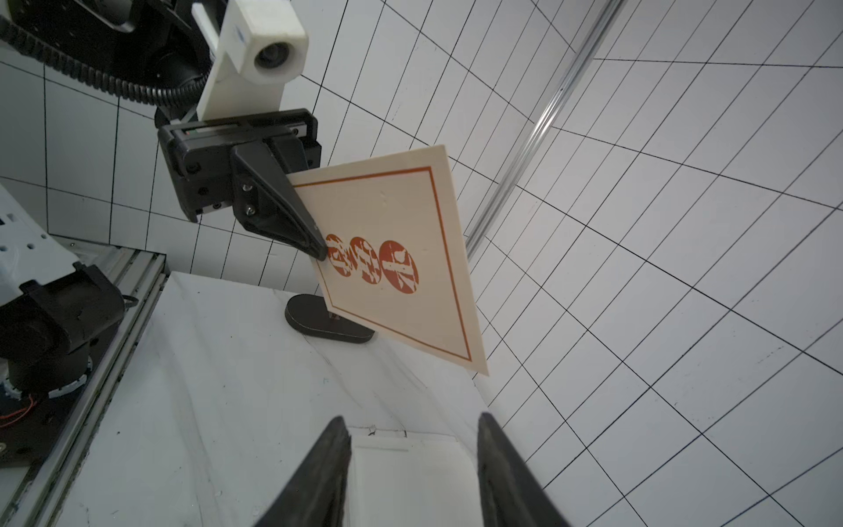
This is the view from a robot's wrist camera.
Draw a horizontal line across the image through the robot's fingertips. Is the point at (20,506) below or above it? below
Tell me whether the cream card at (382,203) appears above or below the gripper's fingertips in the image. above
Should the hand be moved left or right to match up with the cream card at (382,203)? left
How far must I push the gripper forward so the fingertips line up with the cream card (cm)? 8.1
